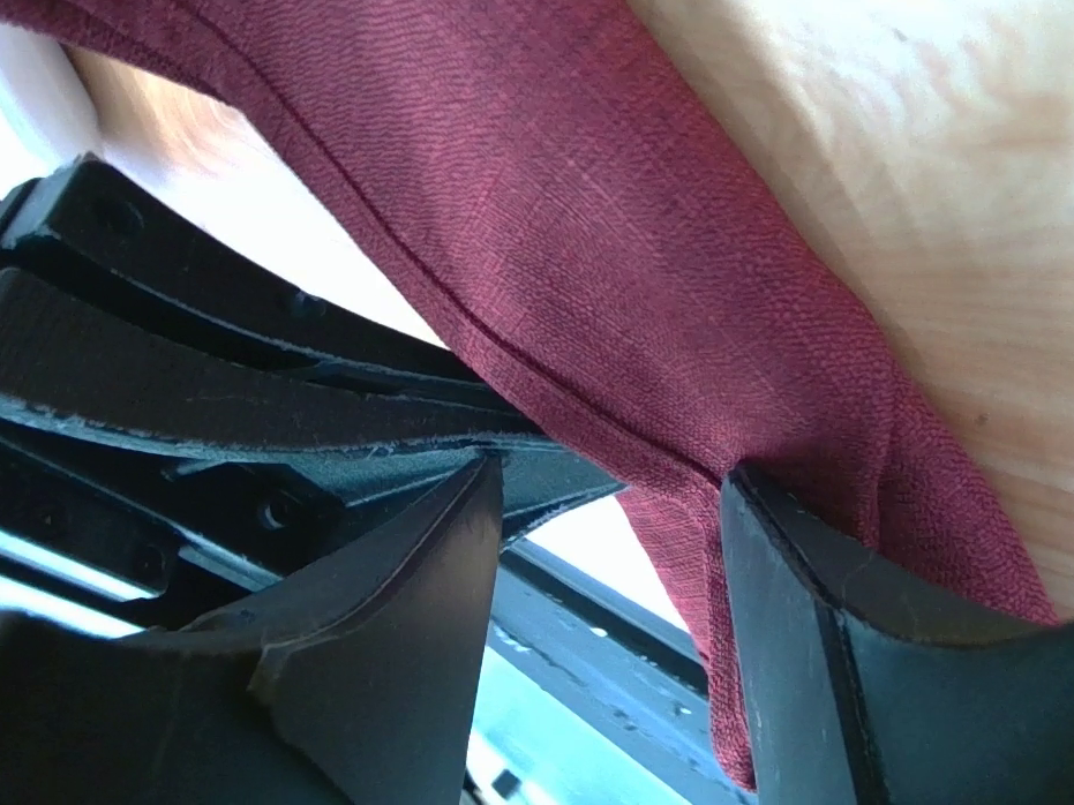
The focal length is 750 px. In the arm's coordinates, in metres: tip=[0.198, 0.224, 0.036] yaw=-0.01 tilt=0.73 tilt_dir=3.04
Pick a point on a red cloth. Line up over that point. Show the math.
Red cloth: pixel (474, 105)
Going straight down, the gripper lands at: (682, 405)
Error right in the picture ≈ -0.032 m
Error up in the picture ≈ 0.066 m
Picture right, in the arm's axes = (cos(yaw), sin(yaw)) = (cos(-0.01), sin(-0.01)) = (1.000, -0.010)
Picture up, in the arm's axes = (-sin(yaw), cos(yaw)) = (0.010, 1.000)
Move = error right * picture right + error up * picture up = -0.032 * (1.000, -0.010) + 0.066 * (0.010, 1.000) = (-0.031, 0.066) m
New position = tip + move = (0.198, 0.224) + (-0.031, 0.066) = (0.167, 0.290) m
Length of the move = sqrt((-0.031)^2 + 0.066^2) = 0.073 m
Lined up before the move (within 0.02 m)? 0.073 >= 0.02, so no
